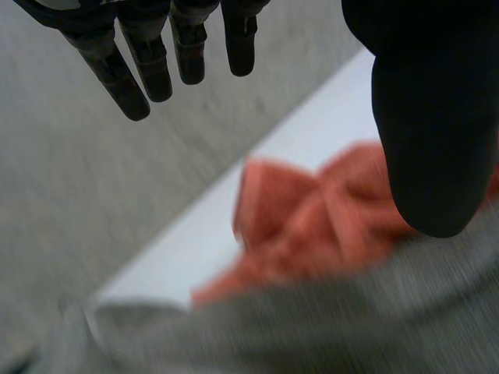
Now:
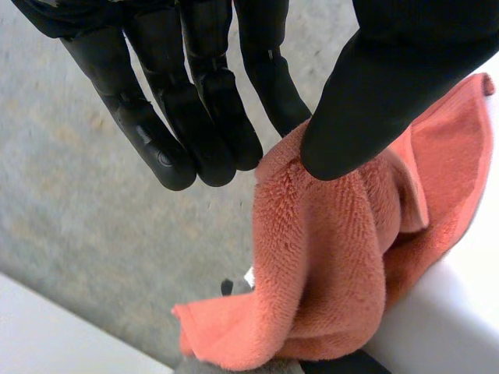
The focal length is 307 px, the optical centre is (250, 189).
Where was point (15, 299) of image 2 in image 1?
out of view
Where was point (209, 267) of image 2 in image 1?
[58, 282]
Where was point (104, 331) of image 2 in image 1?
out of view
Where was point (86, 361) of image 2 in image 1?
out of view
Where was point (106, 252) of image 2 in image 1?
out of view
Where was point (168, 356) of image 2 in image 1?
out of view
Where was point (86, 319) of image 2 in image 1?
out of view
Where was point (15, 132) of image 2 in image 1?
out of view
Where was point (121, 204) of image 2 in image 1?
out of view
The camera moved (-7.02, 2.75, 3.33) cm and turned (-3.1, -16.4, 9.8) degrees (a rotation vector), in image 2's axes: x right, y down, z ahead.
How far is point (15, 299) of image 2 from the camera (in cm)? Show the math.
Same point in image 1: out of view, so can't triangulate
Estimated depth ≈ 52.3 cm
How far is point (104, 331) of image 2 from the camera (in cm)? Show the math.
Same point in image 1: out of view, so can't triangulate
Estimated depth ≈ 60.0 cm
